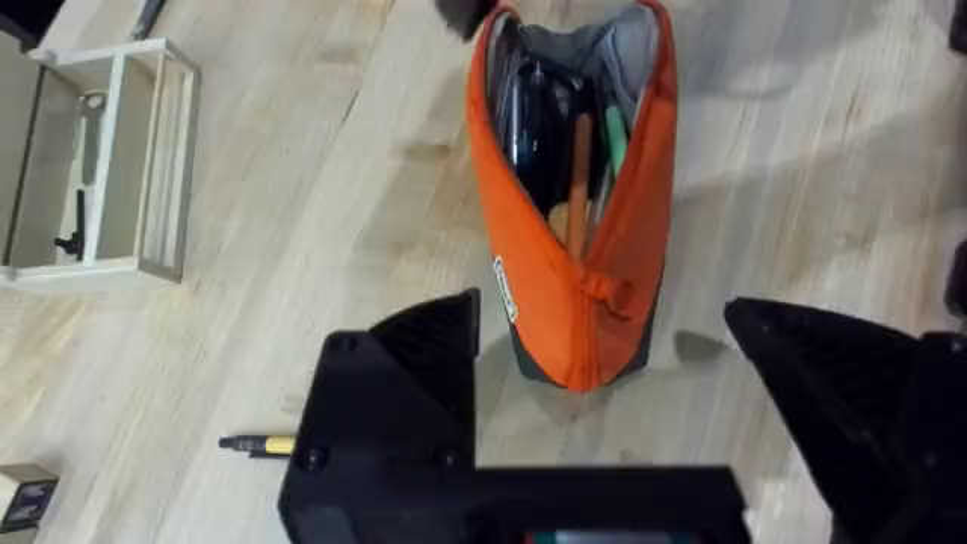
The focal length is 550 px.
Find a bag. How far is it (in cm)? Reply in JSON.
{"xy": [579, 299], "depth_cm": 26.5}
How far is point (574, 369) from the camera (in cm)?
28.6
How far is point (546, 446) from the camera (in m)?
0.337
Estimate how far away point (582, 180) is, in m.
0.331
